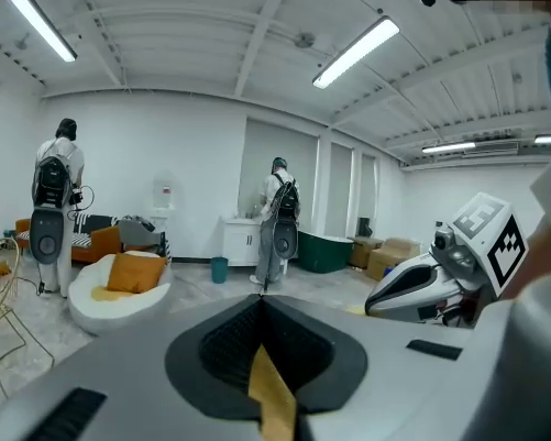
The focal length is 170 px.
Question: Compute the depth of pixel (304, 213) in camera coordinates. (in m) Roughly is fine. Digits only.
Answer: 3.5

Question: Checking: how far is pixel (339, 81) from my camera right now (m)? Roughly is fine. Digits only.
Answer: 2.0

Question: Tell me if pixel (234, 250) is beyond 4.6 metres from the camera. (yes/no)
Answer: no

